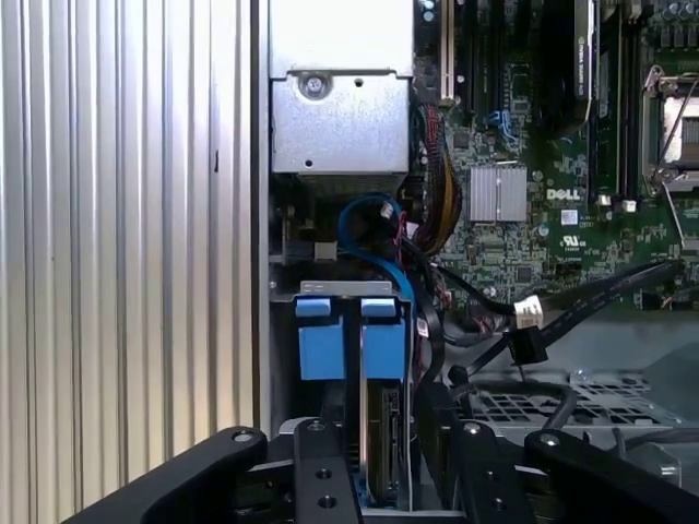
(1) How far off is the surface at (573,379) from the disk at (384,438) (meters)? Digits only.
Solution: 0.219
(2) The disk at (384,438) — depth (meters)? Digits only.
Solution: 0.216
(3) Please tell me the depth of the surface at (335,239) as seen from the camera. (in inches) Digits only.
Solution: 10.6
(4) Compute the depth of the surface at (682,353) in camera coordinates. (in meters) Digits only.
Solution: 0.281
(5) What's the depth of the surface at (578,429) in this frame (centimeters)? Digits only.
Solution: 26.7
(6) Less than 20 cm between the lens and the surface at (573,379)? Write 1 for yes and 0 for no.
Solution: 0
